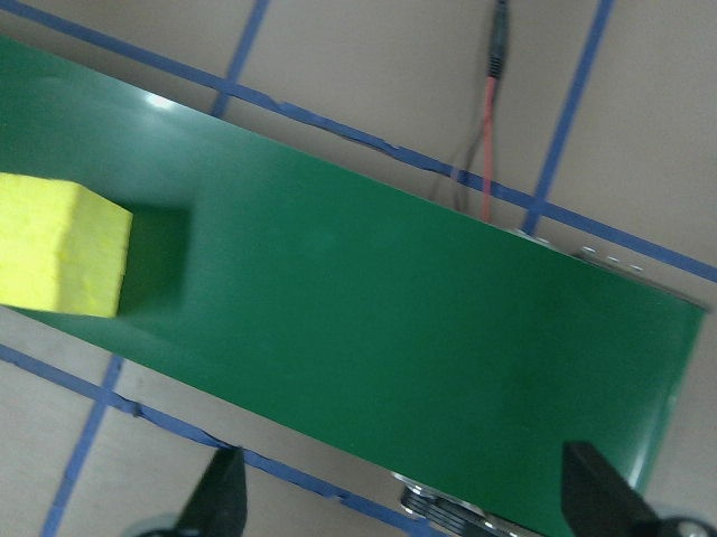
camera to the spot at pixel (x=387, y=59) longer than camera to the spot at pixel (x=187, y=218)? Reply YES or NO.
YES
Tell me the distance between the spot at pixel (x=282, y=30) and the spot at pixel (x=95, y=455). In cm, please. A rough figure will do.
33cm
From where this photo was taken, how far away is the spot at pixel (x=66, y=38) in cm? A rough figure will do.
38cm
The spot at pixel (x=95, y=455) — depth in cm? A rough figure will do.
37cm
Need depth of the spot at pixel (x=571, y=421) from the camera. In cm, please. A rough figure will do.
28cm
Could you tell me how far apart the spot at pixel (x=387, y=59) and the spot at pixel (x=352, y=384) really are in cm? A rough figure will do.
23cm
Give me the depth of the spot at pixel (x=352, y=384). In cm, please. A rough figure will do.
29cm
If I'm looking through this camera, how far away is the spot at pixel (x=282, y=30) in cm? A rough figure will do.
38cm
